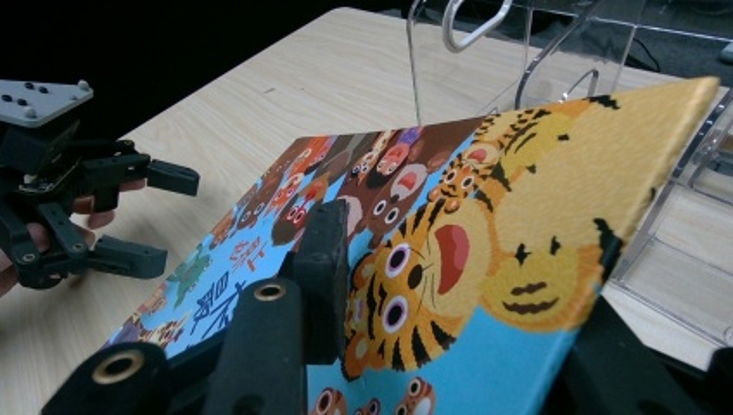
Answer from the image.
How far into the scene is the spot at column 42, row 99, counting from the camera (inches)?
The camera is 8.9 in from the spot at column 42, row 99.
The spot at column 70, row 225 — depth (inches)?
Approximately 9.0 in.
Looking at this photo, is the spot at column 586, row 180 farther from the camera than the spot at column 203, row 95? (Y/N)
N.
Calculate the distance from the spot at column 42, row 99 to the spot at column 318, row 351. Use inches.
Estimated: 10.1 in.
